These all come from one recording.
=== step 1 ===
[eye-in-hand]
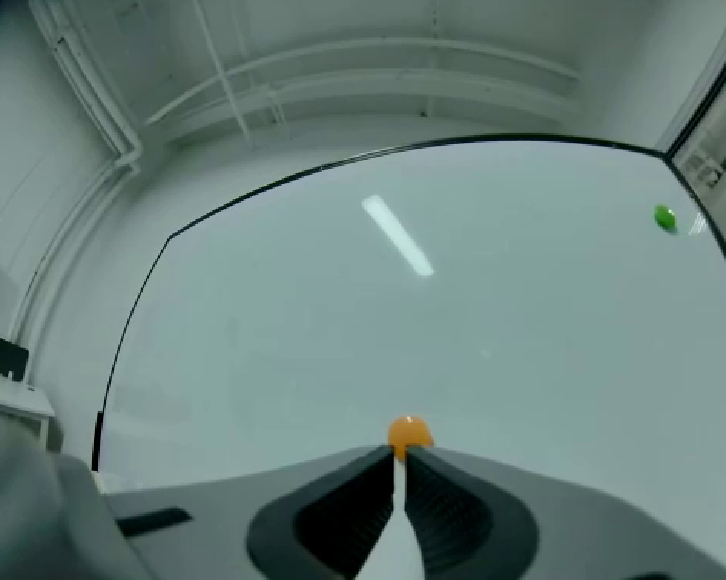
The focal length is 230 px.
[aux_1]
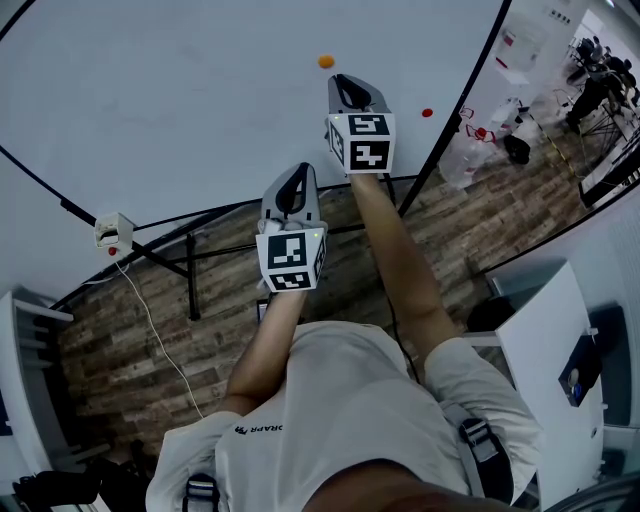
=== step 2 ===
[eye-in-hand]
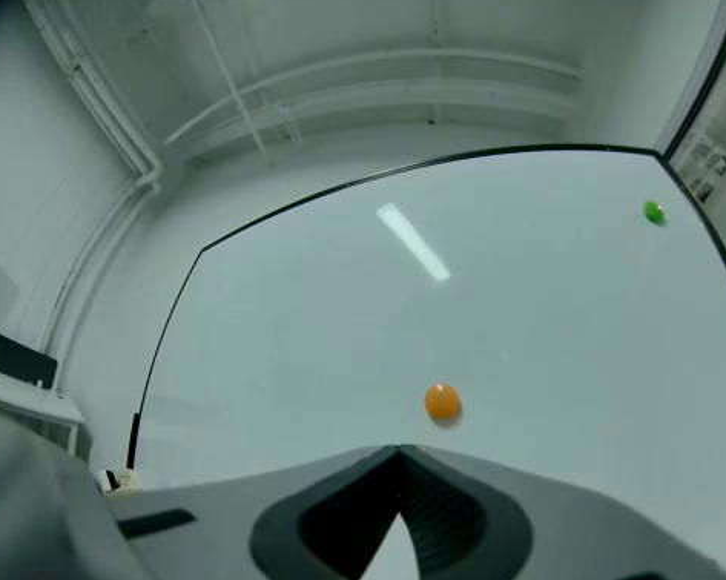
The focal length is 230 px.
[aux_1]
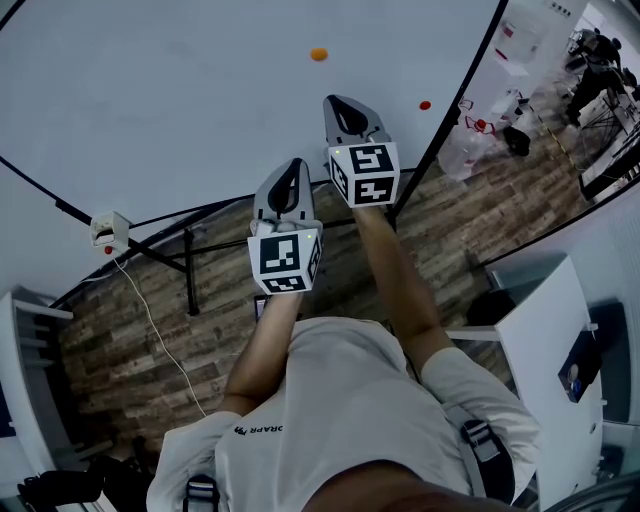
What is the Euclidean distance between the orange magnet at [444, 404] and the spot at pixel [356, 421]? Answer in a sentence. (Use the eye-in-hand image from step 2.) That's roughly 0.089 metres.
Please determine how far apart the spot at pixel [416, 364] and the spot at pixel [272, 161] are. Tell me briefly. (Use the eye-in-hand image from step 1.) Estimated: 1.813 metres.
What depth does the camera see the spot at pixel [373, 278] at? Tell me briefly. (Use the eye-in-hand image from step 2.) 0.292 metres or so.
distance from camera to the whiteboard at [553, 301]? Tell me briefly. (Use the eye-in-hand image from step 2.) About 0.171 metres from the camera.
